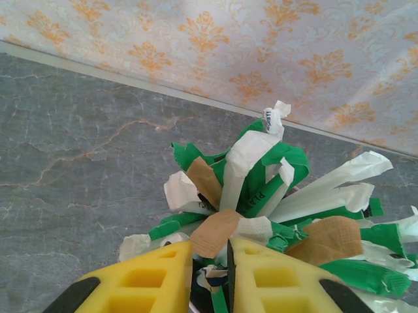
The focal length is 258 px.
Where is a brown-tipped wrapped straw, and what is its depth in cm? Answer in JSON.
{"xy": [215, 231], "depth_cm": 10.0}
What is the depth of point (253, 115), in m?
0.372
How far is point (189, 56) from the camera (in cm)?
32.4
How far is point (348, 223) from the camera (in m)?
0.087
